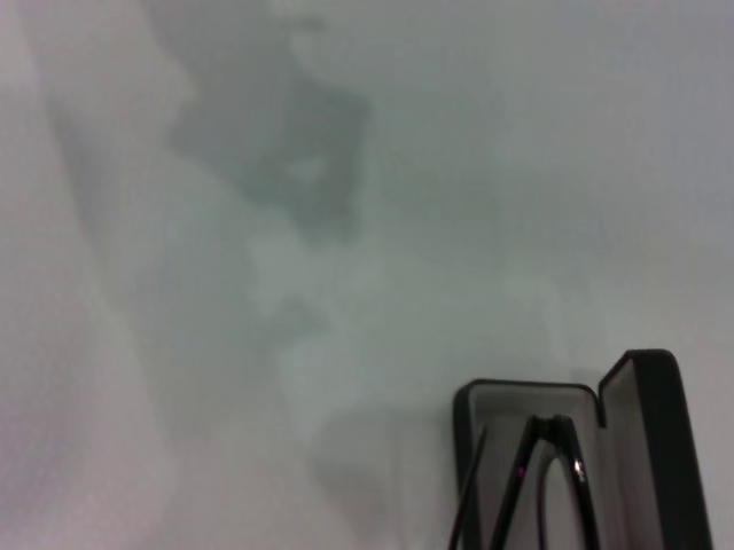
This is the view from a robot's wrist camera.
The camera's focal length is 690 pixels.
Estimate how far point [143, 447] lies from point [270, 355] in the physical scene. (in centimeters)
5.5 centimeters.
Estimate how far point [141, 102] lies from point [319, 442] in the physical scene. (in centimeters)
15.5 centimeters.
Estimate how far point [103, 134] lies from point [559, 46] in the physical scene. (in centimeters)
25.0 centimeters.
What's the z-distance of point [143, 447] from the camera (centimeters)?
23.8 centimeters.
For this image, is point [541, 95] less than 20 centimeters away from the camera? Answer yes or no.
No.
